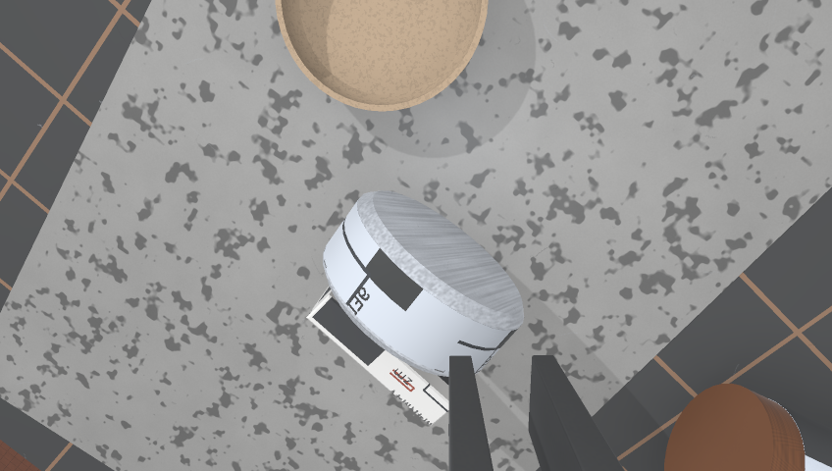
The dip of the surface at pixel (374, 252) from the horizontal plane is 38°.
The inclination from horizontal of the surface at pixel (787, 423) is 73°.
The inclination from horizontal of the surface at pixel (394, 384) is 0°.
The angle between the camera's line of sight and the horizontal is 72°.
